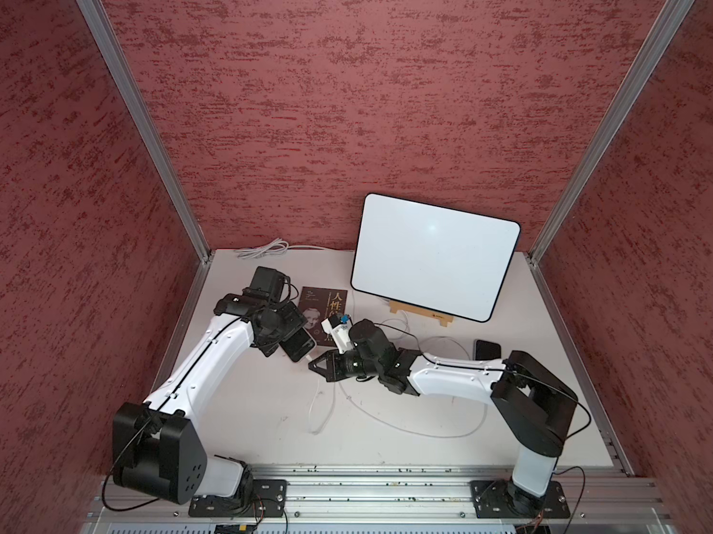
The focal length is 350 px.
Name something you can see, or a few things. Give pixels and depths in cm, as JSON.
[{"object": "bundled white cable", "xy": [275, 247], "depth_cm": 121.8}]
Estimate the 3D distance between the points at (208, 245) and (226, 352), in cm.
84.8
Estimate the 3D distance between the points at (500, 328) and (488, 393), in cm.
60.2
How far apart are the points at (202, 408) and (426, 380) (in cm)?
36.0
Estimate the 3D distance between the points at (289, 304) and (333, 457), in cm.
37.5
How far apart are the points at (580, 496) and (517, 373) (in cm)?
42.3
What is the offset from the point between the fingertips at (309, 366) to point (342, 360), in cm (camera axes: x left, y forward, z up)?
-8.0, -7.2, 3.1
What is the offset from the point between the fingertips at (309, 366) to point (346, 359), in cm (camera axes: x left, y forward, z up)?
-8.9, -7.4, 3.4
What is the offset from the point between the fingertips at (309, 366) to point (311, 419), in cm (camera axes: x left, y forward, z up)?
0.1, 4.1, -14.1
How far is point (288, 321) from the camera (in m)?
0.753
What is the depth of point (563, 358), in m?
0.989
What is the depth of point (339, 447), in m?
0.823
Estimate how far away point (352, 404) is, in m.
0.891
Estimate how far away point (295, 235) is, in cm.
121.2
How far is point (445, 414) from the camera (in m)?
0.882
